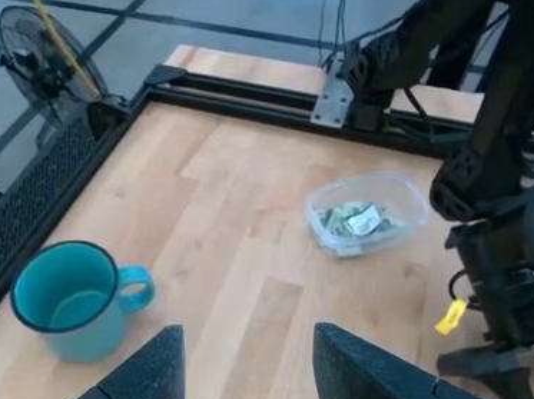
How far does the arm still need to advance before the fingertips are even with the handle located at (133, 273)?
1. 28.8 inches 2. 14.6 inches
2. 14.6 inches
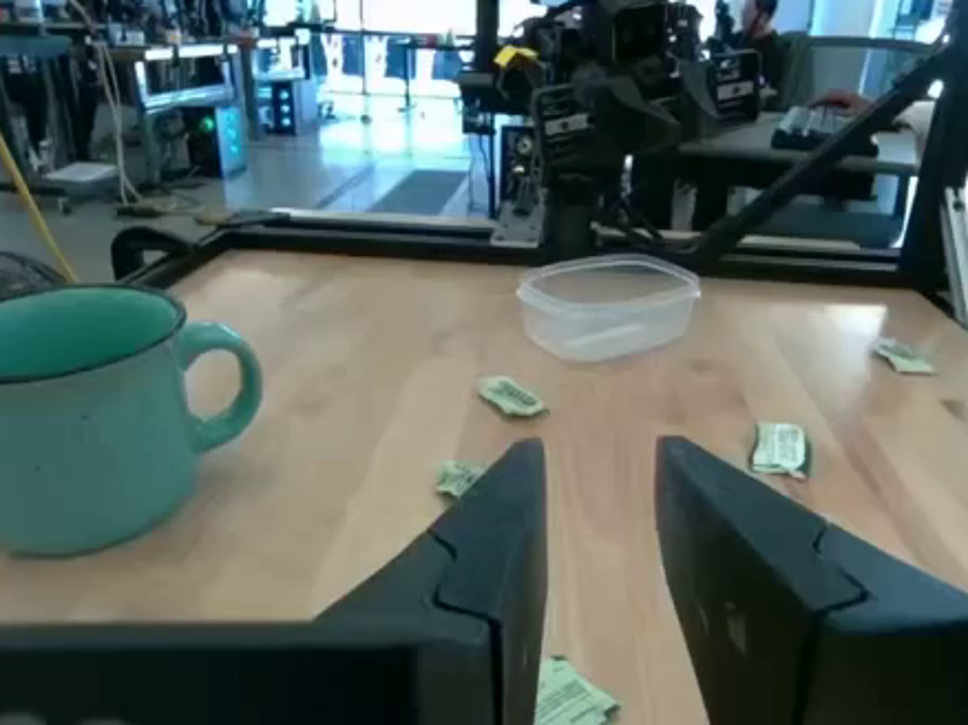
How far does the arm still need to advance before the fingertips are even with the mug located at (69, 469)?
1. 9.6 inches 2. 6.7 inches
2. 6.7 inches
